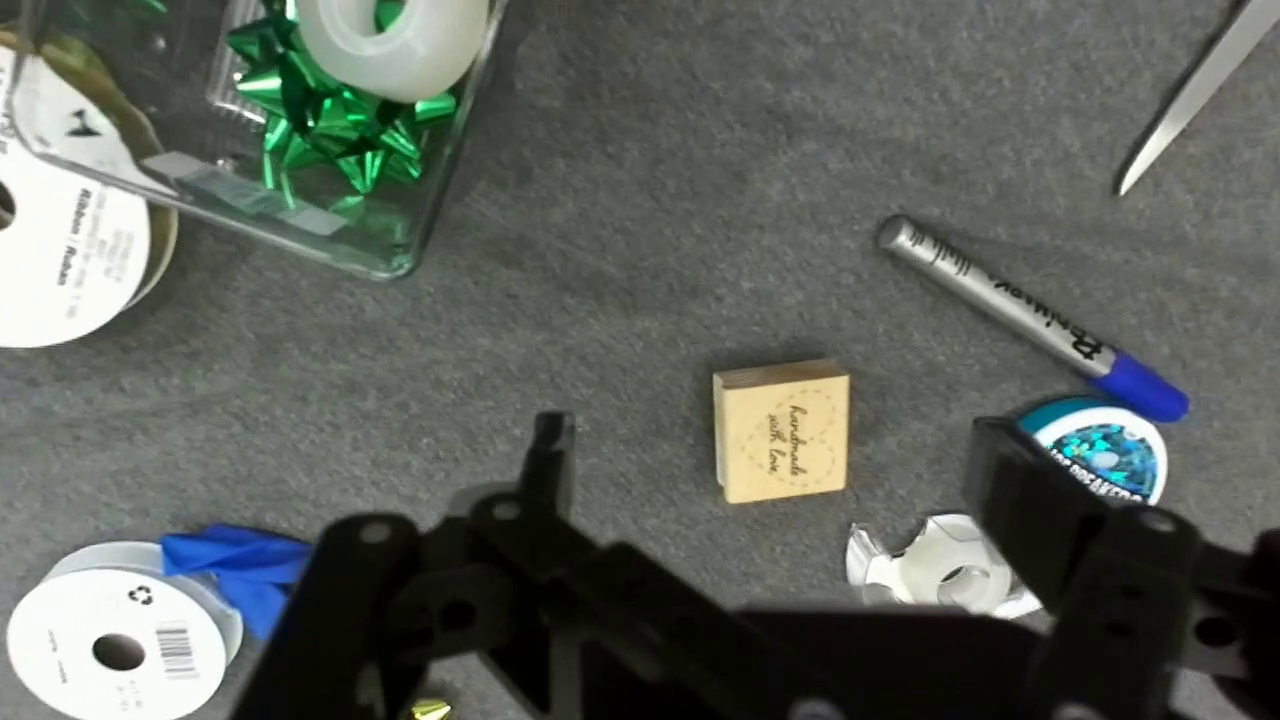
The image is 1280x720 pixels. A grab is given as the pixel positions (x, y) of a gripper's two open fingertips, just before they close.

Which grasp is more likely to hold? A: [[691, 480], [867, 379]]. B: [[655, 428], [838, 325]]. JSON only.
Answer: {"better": "A", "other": "slips"}

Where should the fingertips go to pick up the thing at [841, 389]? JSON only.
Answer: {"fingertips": [[688, 430], [855, 409]]}

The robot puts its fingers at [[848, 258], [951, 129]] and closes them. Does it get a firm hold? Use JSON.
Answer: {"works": false, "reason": "slips"}

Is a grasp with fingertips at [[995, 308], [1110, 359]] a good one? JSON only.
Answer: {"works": false, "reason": "too_narrow"}

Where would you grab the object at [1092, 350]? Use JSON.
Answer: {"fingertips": [[1018, 366], [1082, 294]]}

